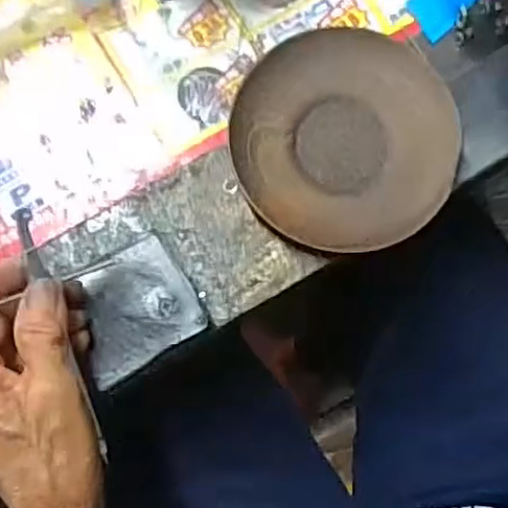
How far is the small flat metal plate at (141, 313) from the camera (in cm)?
34.5
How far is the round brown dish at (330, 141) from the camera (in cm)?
36.0
